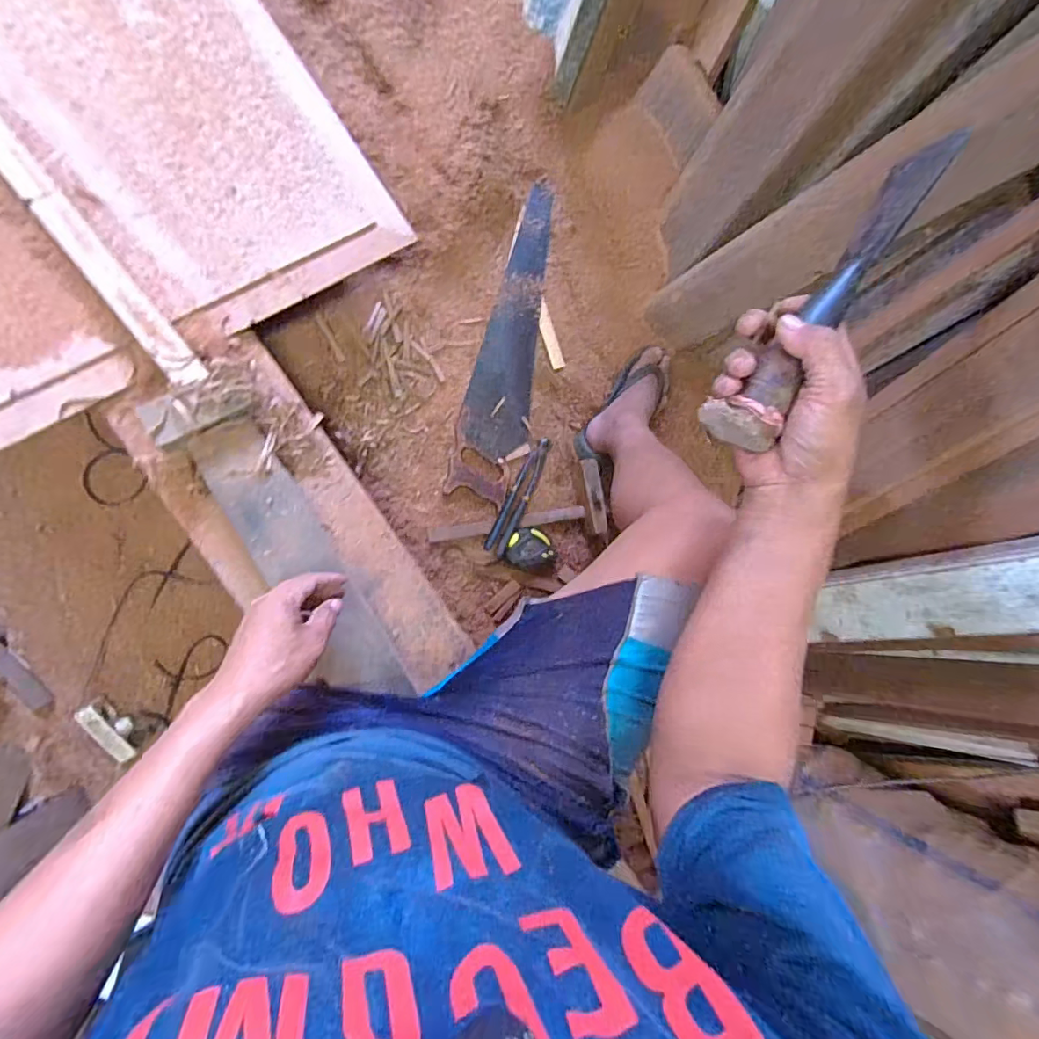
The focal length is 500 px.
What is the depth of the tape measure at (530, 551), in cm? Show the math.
Edge pixels: (504, 553), (556, 553)
True size ≈ 9.0 cm
Size in the image = 556 − 504 = 52 px
Distance = focal length × true size ÷ size in the image = 500 × 9.0 ÷ 52 = 86.5 cm
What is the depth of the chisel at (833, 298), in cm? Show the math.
Edge pixels: (972, 132), (720, 443)
True size ≈ 27.9 cm
Size in the image = √((972 − 720)² + (443 − 132)²) = 400 px
Distance = focal length × true size ÷ size in the image = 500 × 27.9 ÷ 400 = 34.9 cm
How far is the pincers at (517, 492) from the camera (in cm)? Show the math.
Edge pixels: (547, 438), (492, 555)
True size ≈ 22.2 cm
Size in the image = √((547 − 492)² + (555 − 438)²) = 129 px
Distance = focal length × true size ÷ size in the image = 500 × 22.2 ÷ 129 = 86.0 cm
